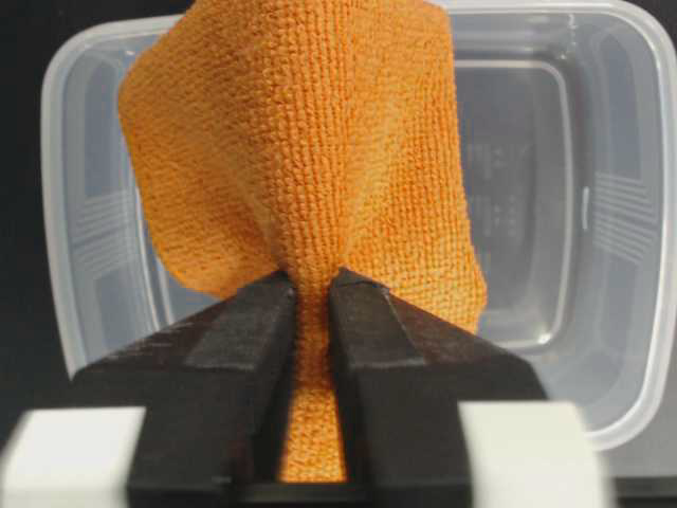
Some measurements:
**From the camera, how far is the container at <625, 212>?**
about 9.7 inches

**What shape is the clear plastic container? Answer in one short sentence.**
It is rectangular with rounded corners.

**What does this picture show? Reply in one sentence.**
A gripper with two dark fingers is pinching an orange textured cloth above a clear plastic container on a dark surface.

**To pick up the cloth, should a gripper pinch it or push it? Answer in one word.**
Pinch

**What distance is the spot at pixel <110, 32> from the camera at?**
about 8.7 inches

